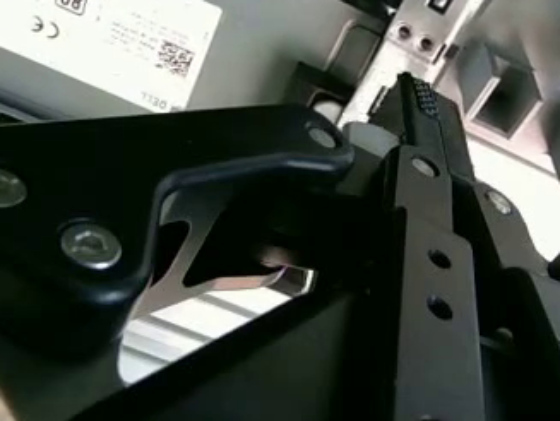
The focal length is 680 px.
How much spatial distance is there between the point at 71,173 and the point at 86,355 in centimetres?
2.2

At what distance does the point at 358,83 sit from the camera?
0.195 m

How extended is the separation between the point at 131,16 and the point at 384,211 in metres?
0.131

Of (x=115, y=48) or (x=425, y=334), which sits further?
(x=115, y=48)

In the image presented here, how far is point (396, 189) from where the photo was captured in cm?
10.8

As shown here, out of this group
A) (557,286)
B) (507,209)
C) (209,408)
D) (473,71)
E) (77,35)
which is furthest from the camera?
(473,71)

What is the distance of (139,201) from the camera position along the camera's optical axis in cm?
8.6

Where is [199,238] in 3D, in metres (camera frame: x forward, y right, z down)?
(0.102, -0.011, 0.004)

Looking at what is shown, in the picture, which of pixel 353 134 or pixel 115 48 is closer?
pixel 353 134

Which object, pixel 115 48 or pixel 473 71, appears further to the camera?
pixel 473 71

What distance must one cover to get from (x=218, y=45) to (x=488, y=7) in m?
0.187

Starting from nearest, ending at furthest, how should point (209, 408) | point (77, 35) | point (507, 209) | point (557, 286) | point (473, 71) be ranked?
1. point (209, 408)
2. point (557, 286)
3. point (507, 209)
4. point (77, 35)
5. point (473, 71)

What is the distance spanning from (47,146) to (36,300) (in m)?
0.023

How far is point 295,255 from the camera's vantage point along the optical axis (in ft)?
0.364

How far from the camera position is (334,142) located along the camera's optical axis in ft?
0.379

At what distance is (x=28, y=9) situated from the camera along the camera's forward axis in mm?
209

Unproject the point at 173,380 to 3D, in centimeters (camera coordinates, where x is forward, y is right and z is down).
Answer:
(7.1, -1.0, 1.7)

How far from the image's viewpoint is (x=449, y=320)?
0.265 ft

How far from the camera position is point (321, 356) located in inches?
3.12

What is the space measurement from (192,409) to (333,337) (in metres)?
0.021

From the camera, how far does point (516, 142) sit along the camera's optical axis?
37.8 cm

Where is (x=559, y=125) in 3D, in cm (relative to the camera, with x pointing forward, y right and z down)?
(36.5, 15.7, -4.8)

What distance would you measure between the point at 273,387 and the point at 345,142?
5.3 centimetres
